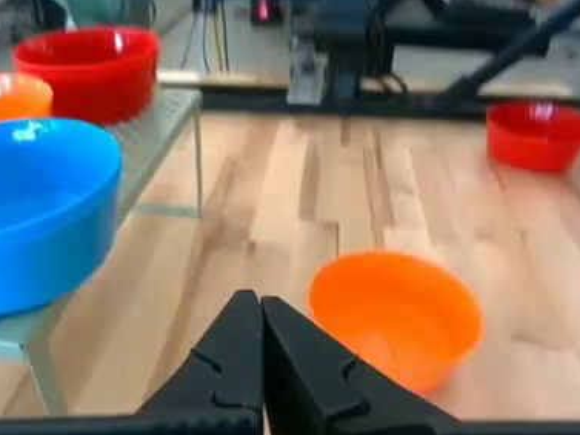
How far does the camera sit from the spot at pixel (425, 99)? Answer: 87.1 centimetres
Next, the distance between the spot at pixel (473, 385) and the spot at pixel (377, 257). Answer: 12.1 centimetres
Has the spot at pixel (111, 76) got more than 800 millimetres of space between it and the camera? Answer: No
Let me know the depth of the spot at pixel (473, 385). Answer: 39.7 centimetres
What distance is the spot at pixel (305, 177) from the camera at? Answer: 65.7 centimetres
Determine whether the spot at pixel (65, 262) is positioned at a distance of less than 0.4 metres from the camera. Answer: Yes
